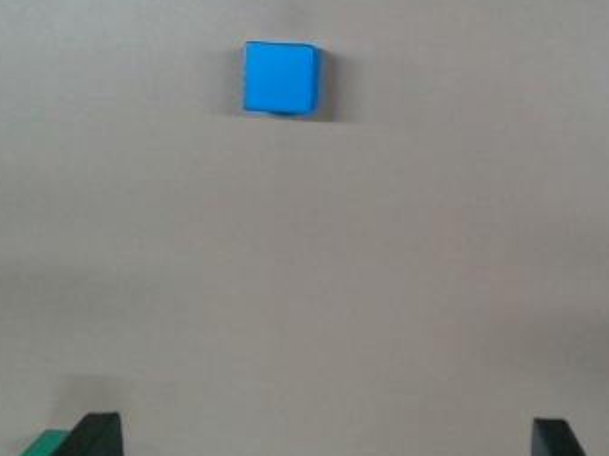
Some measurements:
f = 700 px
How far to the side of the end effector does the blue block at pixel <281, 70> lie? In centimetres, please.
left 5.5 centimetres
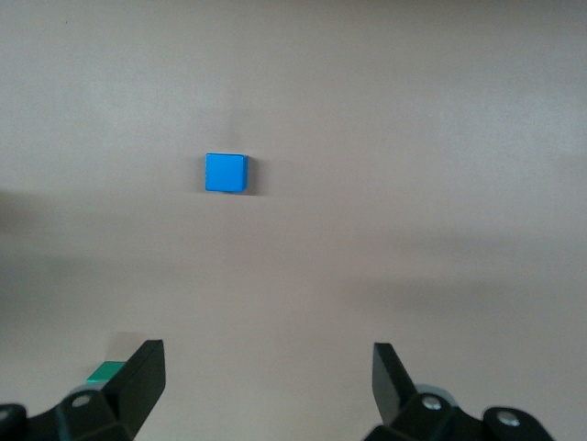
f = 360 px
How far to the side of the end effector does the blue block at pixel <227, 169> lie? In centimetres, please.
left 7.5 centimetres
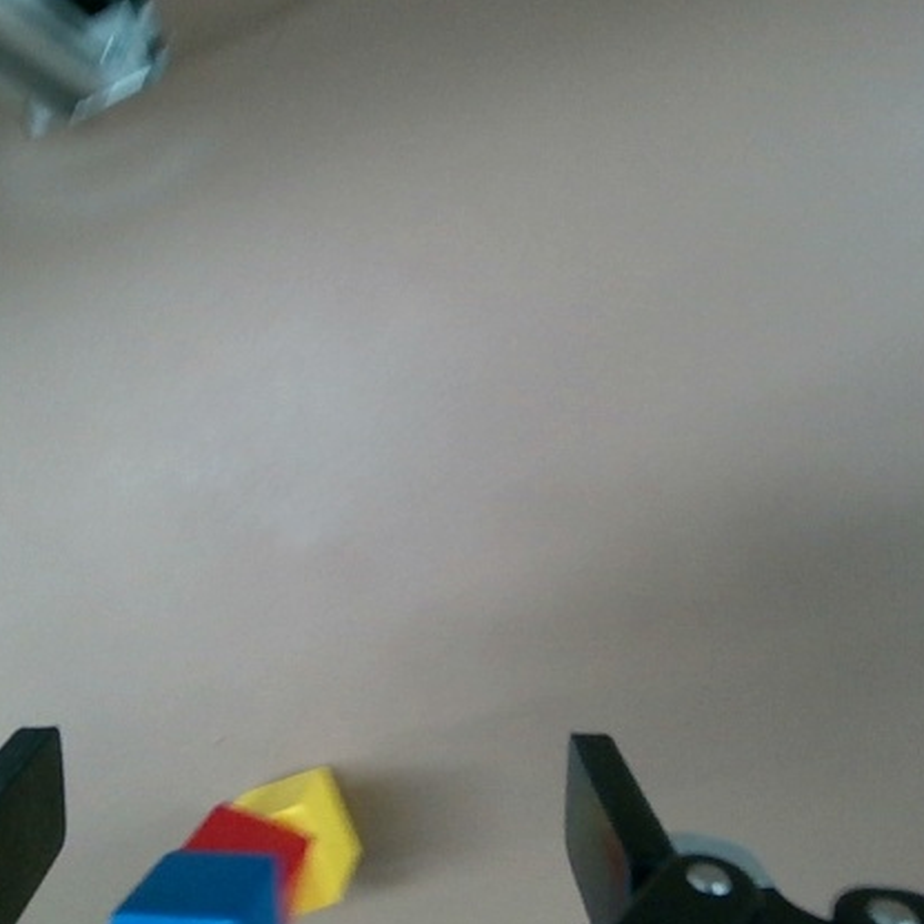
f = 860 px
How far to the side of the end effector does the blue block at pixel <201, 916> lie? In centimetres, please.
left 5.2 centimetres
